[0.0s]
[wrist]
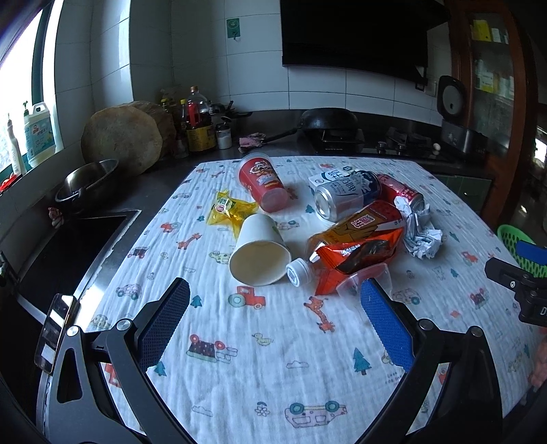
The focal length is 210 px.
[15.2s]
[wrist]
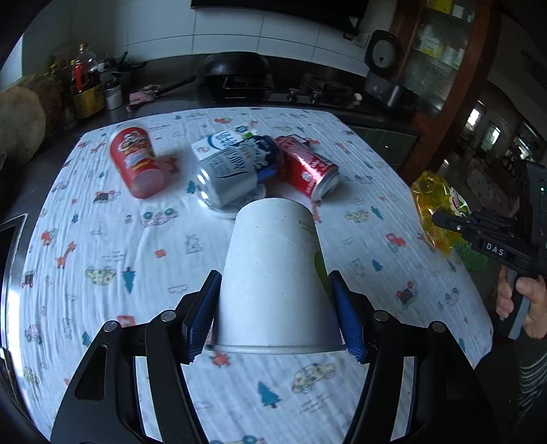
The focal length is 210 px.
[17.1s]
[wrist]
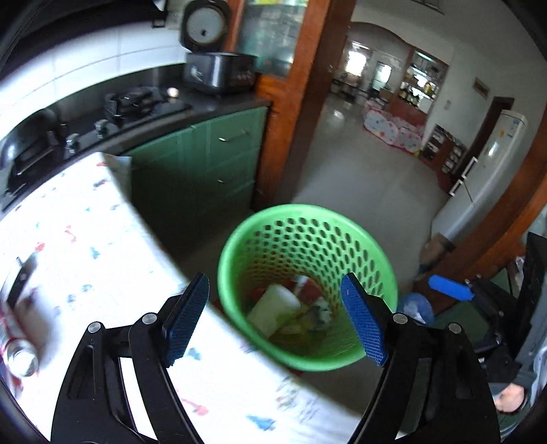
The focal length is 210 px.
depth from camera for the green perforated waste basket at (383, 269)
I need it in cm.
31.8 cm

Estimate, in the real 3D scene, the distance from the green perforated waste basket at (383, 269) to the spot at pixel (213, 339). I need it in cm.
28.2 cm

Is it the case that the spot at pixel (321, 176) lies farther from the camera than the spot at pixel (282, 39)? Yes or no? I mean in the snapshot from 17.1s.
yes

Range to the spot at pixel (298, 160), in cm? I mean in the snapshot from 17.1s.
116.5 cm

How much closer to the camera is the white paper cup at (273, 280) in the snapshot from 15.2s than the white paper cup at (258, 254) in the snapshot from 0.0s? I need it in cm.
15.0 cm

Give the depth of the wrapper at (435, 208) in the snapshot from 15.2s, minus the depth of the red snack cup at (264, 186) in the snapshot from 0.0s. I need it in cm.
-17.7 cm

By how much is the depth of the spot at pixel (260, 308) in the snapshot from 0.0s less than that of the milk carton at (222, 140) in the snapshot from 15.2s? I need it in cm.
7.8 cm

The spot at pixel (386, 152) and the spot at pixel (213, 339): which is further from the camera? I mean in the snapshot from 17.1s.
the spot at pixel (386, 152)

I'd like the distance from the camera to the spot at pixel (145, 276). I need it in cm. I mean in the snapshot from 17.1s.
21.1 cm

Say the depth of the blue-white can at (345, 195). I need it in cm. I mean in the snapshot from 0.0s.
31.4 cm

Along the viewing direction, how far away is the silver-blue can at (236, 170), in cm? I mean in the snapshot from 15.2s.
23.8 cm

